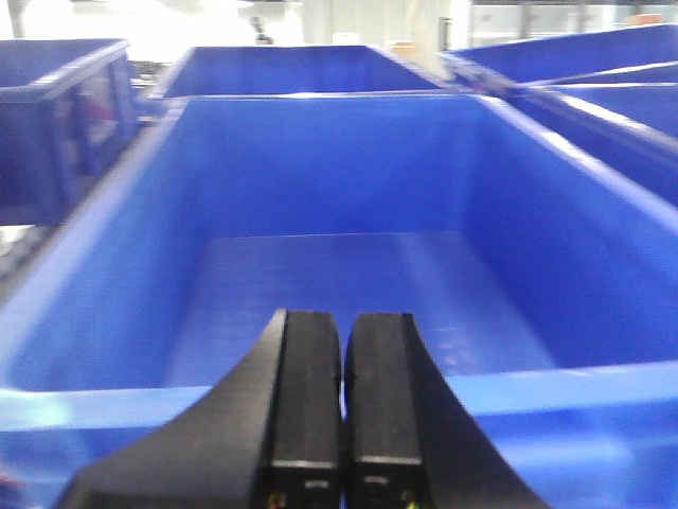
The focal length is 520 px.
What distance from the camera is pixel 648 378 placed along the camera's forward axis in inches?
7.13

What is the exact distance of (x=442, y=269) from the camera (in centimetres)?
53.3

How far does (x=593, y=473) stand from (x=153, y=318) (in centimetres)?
27.2

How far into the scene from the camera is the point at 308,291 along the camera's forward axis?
0.506 meters

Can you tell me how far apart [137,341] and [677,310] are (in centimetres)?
30.9

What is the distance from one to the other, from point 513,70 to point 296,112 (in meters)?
0.692

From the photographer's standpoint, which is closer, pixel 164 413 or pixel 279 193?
pixel 164 413

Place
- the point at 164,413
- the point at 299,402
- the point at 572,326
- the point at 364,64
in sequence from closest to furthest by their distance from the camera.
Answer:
the point at 299,402 < the point at 164,413 < the point at 572,326 < the point at 364,64

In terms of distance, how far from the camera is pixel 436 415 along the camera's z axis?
8.3cm

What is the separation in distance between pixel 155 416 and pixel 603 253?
300 mm

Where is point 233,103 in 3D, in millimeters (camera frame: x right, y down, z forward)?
(-103, -141, 578)

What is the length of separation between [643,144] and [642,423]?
0.357m

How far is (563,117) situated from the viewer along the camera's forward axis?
23.40 inches

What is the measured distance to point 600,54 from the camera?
1.125 metres

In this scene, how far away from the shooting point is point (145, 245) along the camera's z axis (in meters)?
0.343

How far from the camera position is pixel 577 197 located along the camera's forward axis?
376 millimetres

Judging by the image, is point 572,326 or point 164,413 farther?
point 572,326

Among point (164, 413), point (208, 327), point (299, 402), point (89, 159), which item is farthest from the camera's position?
point (89, 159)

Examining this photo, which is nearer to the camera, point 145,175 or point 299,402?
point 299,402

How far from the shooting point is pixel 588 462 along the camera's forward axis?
19.1cm

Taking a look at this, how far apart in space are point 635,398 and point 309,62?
99.4 cm

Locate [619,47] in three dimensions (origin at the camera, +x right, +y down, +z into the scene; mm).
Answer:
(625, -394, 1128)

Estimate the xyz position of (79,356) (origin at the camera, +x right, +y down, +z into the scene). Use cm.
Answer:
(-10.8, 5.5, 23.0)
